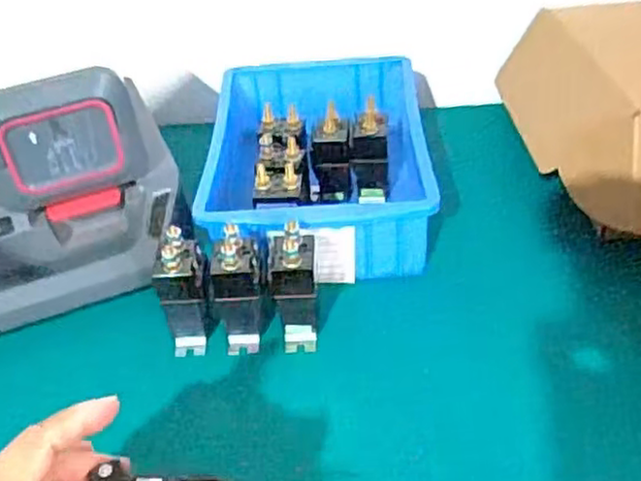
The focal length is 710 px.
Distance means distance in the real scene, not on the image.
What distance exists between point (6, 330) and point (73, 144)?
14.7 cm

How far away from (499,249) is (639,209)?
0.10 meters

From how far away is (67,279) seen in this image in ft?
1.73

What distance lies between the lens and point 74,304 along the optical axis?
1.731 feet

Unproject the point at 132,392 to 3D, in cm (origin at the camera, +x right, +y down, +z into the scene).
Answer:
(-13.1, 10.6, 48.7)

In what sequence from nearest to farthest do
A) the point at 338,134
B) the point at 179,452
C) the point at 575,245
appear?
the point at 179,452
the point at 575,245
the point at 338,134

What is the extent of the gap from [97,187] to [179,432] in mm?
195

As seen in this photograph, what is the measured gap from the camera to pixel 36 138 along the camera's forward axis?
0.49 m

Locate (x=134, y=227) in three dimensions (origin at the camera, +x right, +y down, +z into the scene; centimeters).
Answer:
(-14.5, -1.0, 54.8)

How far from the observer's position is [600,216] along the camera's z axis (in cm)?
52.4

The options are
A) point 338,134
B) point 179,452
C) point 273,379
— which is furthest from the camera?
point 338,134

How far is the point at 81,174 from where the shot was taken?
20.30 inches

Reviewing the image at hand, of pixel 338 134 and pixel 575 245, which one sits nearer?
pixel 575 245

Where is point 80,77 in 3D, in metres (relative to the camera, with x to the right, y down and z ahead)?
(-0.170, -0.116, 0.499)

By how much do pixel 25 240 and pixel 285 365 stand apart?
219 millimetres

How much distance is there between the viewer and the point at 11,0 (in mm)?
1367

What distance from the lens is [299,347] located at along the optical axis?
1.646 feet

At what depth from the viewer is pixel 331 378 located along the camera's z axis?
479mm

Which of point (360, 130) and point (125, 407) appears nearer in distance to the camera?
point (125, 407)

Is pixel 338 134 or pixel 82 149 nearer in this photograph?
pixel 82 149

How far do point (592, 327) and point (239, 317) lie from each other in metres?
0.24

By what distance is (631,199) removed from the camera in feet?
1.66

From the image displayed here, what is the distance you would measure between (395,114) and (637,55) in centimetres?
20.5
